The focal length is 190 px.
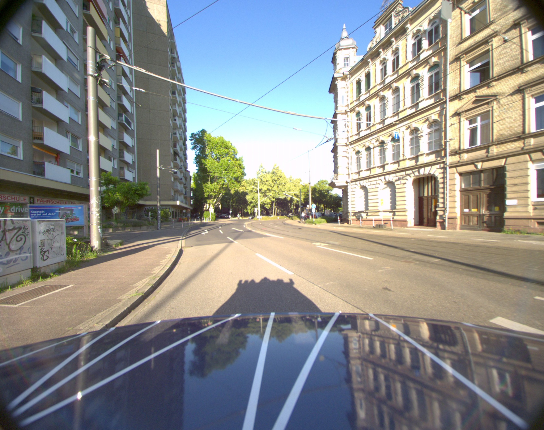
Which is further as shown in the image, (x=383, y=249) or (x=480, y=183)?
(x=480, y=183)

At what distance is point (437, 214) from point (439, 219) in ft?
1.38

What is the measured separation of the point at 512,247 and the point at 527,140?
679cm

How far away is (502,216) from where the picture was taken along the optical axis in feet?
37.1

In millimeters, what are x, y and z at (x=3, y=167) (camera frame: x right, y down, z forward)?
(-17612, -3263, 12473)

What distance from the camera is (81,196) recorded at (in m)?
19.4

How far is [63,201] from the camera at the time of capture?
17.3 metres

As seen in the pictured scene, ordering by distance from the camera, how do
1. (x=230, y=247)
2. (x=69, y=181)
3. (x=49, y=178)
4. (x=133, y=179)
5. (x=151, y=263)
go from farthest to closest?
(x=133, y=179) → (x=69, y=181) → (x=49, y=178) → (x=230, y=247) → (x=151, y=263)

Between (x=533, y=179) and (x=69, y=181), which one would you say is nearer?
(x=533, y=179)

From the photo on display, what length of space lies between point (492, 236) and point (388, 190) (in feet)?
26.1

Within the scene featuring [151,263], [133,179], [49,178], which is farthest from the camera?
[133,179]

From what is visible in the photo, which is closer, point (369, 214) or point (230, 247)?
point (230, 247)

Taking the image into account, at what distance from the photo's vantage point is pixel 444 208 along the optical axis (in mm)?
13602

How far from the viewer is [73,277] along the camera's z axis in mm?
5001

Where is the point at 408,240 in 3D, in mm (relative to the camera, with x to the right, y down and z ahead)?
(7424, 1299, 10495)

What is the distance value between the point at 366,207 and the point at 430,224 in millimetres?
5736

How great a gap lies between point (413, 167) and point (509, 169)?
510 centimetres

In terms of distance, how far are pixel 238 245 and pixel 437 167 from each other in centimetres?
1521

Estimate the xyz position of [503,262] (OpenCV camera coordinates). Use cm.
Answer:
(706, 138, 585)

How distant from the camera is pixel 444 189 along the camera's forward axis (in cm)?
1361

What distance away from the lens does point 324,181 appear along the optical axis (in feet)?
262

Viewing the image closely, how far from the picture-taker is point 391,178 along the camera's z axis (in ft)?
56.1

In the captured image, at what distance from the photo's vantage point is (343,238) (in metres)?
12.0
